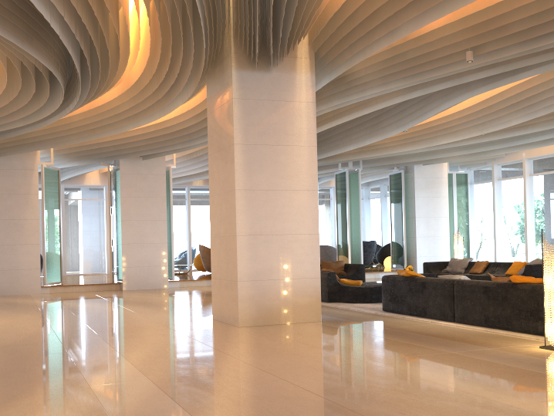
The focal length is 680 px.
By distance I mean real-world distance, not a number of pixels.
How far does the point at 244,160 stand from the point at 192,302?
16.4 feet

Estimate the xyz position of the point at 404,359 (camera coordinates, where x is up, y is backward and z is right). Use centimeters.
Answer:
(-142, -642, 120)

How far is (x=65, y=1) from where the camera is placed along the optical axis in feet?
24.4

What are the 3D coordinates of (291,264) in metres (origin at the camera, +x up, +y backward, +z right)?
(-0.79, -9.58, 0.20)

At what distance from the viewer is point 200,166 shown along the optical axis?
69.2 feet

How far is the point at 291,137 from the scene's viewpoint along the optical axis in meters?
9.71

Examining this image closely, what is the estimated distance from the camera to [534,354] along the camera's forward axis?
21.4 feet

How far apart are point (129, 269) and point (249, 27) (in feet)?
33.6

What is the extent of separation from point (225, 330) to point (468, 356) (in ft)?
11.4

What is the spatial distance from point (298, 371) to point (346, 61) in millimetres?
5137

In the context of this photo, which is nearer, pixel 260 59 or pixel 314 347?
pixel 314 347

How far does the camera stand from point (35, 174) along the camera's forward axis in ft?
58.2

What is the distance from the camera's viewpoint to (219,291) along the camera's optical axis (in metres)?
10.0

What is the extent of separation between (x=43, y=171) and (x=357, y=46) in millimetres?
11449

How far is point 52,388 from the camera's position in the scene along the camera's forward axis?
537 cm

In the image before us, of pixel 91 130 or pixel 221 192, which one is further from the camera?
pixel 91 130

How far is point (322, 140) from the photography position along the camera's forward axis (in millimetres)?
18373

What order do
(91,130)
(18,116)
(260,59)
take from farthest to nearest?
1. (91,130)
2. (18,116)
3. (260,59)

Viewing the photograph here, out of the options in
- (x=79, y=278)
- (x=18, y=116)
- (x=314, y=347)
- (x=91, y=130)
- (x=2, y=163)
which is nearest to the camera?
(x=314, y=347)

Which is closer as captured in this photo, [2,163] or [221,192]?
[221,192]

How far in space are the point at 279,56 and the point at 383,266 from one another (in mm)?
17296

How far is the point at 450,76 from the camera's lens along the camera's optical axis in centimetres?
1078

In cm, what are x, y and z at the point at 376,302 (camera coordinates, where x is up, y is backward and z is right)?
(-172, -1239, 179)
